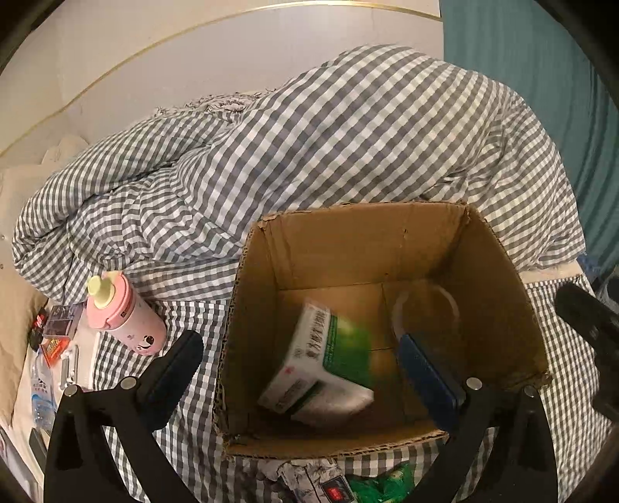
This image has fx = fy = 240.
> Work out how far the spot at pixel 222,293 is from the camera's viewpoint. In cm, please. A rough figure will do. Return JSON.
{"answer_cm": 35}
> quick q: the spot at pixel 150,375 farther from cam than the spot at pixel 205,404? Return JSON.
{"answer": false}
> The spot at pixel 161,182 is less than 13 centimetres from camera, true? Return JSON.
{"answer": false}
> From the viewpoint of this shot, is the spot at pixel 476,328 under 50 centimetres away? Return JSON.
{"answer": true}
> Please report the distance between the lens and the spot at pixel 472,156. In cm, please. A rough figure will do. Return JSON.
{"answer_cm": 22}
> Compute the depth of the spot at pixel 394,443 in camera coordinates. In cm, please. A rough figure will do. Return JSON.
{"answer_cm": 11}
